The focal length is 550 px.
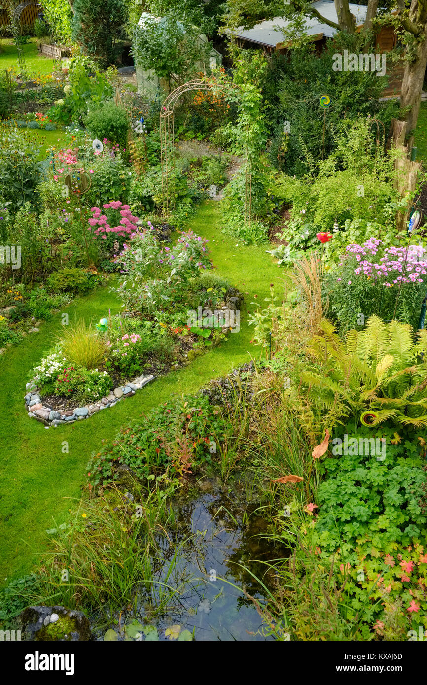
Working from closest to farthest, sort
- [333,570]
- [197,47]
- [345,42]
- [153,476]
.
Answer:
[333,570], [153,476], [345,42], [197,47]

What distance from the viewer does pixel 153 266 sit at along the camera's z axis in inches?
311

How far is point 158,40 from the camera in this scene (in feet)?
40.7

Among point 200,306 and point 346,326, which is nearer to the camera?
point 346,326

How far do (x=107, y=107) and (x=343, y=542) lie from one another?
33.7 feet

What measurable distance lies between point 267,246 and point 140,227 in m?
2.31

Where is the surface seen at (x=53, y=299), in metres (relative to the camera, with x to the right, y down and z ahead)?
(-2.33, -0.63, 8.04)

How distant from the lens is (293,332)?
6.22 metres

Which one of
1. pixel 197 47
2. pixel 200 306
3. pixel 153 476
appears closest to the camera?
pixel 153 476

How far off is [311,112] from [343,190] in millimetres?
3151

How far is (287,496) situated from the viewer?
5156mm

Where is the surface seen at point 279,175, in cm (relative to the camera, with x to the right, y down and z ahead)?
(128, -326, 1070)

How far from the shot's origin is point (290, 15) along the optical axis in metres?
10.2

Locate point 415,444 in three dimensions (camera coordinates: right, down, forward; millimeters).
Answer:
(1821, 918, 4953)

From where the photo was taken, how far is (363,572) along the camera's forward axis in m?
4.22

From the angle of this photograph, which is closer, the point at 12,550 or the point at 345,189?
the point at 12,550

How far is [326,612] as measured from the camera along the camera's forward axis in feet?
12.6

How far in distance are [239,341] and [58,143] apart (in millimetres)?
8304

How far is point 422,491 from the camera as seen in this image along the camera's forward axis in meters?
4.42

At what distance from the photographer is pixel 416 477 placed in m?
4.55

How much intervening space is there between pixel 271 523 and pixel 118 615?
159 cm

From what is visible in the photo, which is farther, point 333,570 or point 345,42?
point 345,42

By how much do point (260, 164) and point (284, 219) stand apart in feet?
3.61
